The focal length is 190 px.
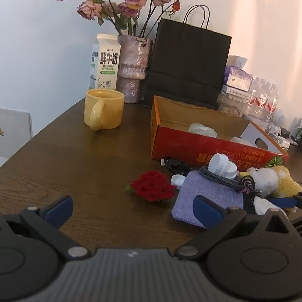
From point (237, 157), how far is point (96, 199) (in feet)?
0.93

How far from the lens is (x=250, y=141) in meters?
0.53

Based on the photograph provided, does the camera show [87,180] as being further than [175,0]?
No

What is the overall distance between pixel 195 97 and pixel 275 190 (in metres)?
0.43

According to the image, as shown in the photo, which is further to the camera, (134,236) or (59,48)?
(59,48)

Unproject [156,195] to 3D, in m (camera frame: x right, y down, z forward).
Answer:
(0.008, 0.058, 0.245)

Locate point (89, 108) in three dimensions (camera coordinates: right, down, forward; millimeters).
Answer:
(-141, -98, 411)

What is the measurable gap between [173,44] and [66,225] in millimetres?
602

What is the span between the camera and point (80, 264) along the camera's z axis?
0.162 ft

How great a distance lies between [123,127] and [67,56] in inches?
19.26

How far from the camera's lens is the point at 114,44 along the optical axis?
52.5 cm

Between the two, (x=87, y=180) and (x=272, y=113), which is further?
(x=272, y=113)

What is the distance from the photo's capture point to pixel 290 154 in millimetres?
607

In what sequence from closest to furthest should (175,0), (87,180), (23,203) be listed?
(23,203)
(87,180)
(175,0)

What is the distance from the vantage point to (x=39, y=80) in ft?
2.36

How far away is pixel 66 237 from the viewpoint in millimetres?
64

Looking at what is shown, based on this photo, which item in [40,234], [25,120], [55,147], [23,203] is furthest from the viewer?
[25,120]

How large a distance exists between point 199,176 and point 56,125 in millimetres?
341

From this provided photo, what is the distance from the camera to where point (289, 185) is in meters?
0.29

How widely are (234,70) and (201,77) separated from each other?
0.403 feet

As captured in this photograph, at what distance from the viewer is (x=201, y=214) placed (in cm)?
12.4

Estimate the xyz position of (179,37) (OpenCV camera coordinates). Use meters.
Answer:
(0.104, -0.378, 0.546)

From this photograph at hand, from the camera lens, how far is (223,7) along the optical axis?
1.821 feet
